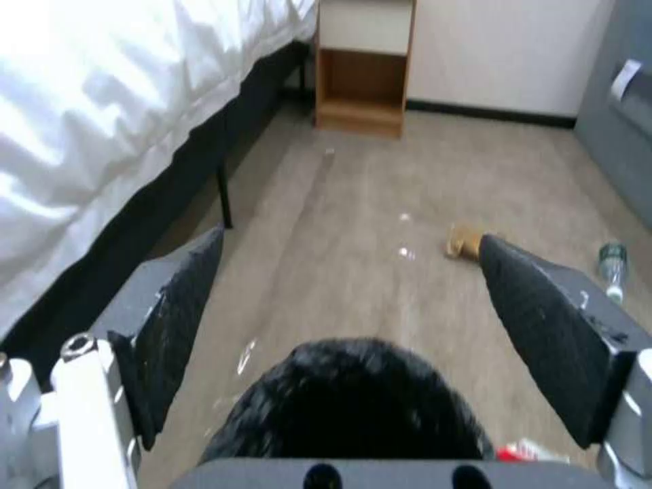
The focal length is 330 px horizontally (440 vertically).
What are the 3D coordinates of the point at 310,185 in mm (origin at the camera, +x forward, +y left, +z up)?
(1200, 54, 153)

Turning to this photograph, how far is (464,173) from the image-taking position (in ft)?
4.275

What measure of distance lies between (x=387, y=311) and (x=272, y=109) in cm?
115.6

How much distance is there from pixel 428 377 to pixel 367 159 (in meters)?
1.081

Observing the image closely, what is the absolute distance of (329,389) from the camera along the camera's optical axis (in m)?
0.362

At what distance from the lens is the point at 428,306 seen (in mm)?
834

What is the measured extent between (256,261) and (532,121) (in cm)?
152.3

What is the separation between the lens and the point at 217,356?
72.1cm

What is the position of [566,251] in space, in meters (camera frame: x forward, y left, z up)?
(1.003, -0.738, -0.022)

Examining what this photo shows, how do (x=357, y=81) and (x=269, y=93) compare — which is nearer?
(x=269, y=93)

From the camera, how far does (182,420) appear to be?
62.4 cm

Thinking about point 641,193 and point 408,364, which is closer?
point 408,364

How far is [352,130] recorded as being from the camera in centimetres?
154.1

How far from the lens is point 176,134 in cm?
60.4

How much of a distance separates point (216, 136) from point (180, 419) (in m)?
0.501

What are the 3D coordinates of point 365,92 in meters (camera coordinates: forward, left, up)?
(1.687, -0.204, 0.570)

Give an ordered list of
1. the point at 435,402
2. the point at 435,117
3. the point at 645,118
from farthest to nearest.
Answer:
the point at 435,117 > the point at 645,118 > the point at 435,402

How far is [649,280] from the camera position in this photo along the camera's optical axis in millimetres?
933

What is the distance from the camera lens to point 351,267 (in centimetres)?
92.3

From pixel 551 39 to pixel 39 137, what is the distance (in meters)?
1.869

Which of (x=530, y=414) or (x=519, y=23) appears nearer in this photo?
(x=530, y=414)

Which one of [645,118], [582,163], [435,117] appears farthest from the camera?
[435,117]

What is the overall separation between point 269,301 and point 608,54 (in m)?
1.571
